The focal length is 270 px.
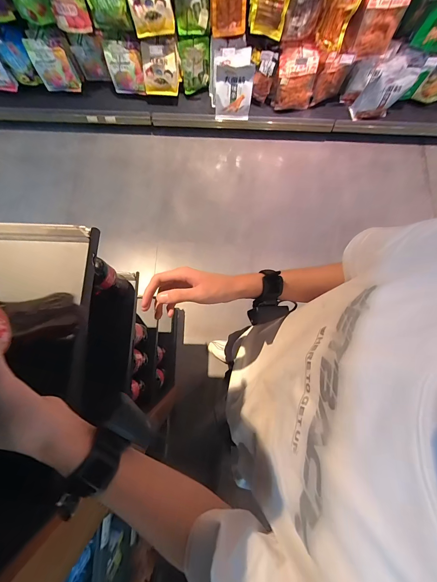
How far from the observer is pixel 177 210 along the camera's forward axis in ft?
6.008

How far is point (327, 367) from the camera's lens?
0.280 meters

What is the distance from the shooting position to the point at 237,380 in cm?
55.8

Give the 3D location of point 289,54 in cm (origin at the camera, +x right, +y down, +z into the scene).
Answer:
(38.3, -128.6, 145.6)

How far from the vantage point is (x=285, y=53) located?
144.1 cm

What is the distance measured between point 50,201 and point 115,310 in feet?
4.489

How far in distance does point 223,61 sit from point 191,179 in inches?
26.50

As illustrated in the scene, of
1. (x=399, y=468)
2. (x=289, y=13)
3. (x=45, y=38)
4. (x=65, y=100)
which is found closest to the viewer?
(x=399, y=468)

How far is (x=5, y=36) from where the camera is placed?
55.84 inches

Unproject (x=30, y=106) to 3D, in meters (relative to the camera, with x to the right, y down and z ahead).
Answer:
(-1.226, -1.210, 1.745)

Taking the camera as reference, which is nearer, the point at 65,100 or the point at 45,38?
the point at 45,38

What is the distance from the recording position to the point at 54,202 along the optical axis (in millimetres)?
1672

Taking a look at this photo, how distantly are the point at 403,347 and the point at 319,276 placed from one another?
269 mm

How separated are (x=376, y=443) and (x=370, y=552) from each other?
6.3 centimetres

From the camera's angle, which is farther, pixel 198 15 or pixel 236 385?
pixel 198 15

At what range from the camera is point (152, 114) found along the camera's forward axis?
5.649 ft

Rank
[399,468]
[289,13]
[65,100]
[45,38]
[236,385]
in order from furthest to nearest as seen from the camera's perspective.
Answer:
[65,100]
[45,38]
[289,13]
[236,385]
[399,468]

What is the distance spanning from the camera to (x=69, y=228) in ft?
1.475

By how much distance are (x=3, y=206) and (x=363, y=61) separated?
2.142 m

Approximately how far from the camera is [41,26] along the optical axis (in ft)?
4.555

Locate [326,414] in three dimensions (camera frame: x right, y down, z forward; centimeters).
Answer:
(10.1, 11.6, 26.1)

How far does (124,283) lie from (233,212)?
4.397ft

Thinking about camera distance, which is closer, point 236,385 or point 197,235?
point 236,385
